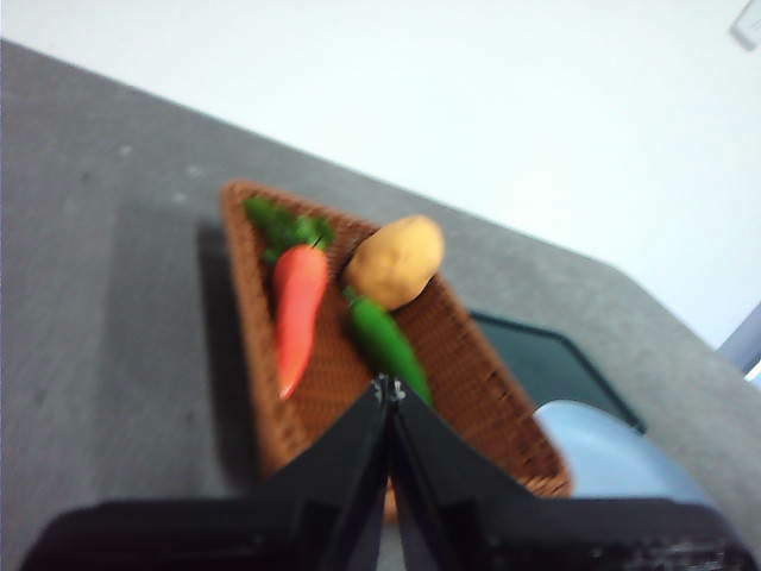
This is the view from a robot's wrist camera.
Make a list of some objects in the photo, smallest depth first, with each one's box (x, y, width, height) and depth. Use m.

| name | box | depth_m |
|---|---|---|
| brown tray | [221, 181, 350, 315] | 0.385 |
| red chili pepper | [244, 197, 90, 202] | 0.431 |
| yellow potato | [344, 215, 101, 95] | 0.436 |
| light blue plate | [534, 401, 182, 107] | 0.478 |
| dark green tray | [472, 313, 174, 120] | 0.586 |

